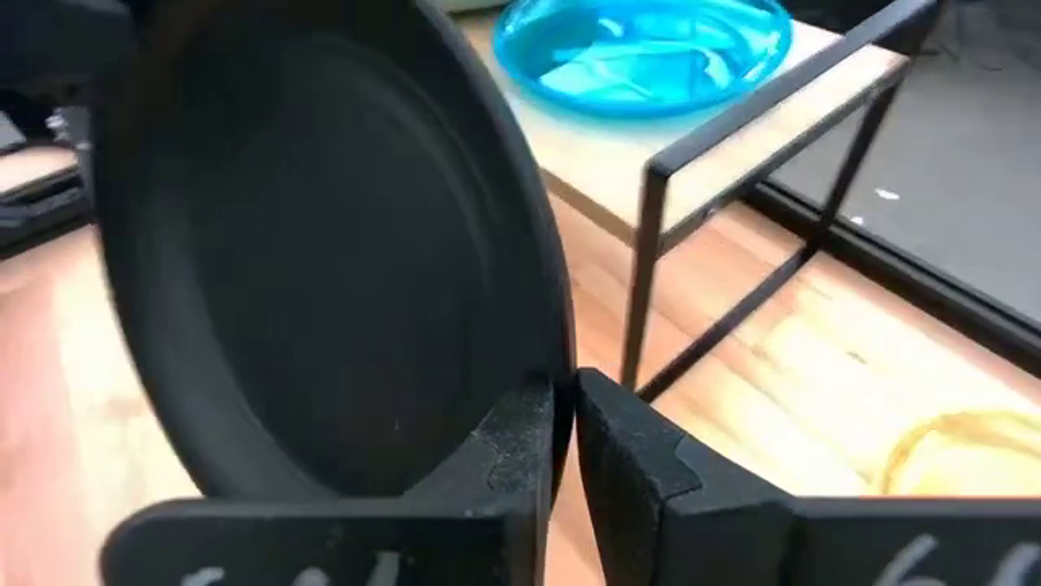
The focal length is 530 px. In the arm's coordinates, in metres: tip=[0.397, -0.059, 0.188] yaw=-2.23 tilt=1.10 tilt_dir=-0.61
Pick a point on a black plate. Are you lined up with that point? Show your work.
Black plate: at (334, 258)
Spot straight below the gripper: (567, 386)
Gap right in the picture: about -0.064 m
Gap up in the picture: about 0.050 m
Picture right, in the arm's axes = (cos(yaw), sin(yaw)) = (cos(-2.23), sin(-2.23)) = (-0.612, -0.790)
Picture up, in the arm's axes = (-sin(yaw), cos(yaw)) = (0.790, -0.612)
Move = gap right * picture right + gap up * picture up = -0.064 * (-0.612, -0.790) + 0.050 * (0.790, -0.612) = (0.079, 0.020) m
New position = tip + move = (0.397, -0.059) + (0.079, 0.020) = (0.476, -0.039) m
Length of the move = sqrt(0.079^2 + 0.020^2) = 0.081 m
Lined up (within 0.02 m)? 0.081 >= 0.02, so no
